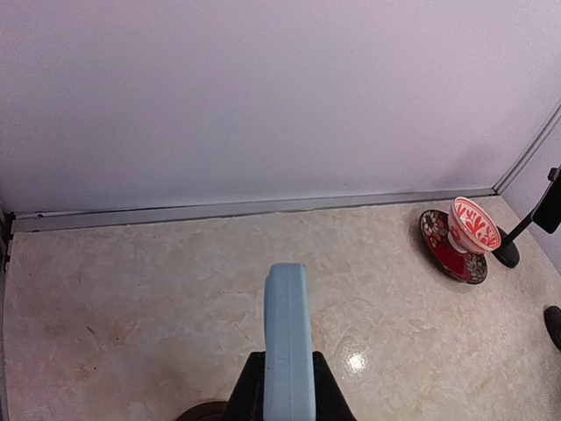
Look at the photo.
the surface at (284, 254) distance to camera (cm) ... 36
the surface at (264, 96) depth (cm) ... 31
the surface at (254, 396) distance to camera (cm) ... 7
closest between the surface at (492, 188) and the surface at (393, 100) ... surface at (393, 100)
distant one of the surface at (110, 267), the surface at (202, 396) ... surface at (110, 267)
